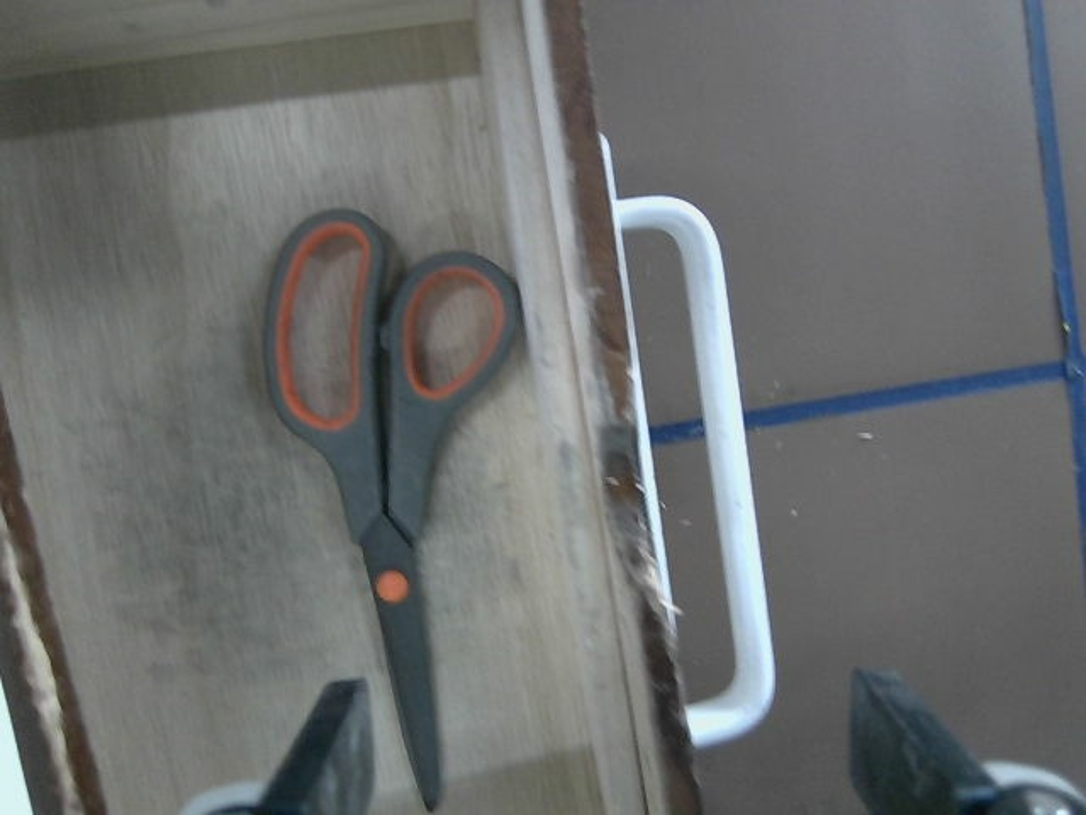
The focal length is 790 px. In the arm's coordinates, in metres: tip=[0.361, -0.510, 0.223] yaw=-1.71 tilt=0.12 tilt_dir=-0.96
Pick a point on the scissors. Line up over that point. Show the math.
Scissors: pixel (379, 445)
Spot straight below the gripper: (568, 604)
Offset right in the picture ≈ -0.057 m
Offset up in the picture ≈ 0.047 m
Picture right, in the arm's axes = (cos(yaw), sin(yaw)) = (cos(-1.71), sin(-1.71)) = (-0.139, -0.990)
Picture up, in the arm's axes = (-sin(yaw), cos(yaw)) = (0.990, -0.139)
Move = offset right * picture right + offset up * picture up = -0.057 * (-0.139, -0.990) + 0.047 * (0.990, -0.139) = (0.054, 0.050) m
Goal = tip + move = (0.361, -0.510) + (0.054, 0.050) = (0.415, -0.460) m
Distance to move = sqrt(0.054^2 + 0.050^2) = 0.074 m
Already lined up (within 0.02 m)? 0.074 >= 0.02, so no
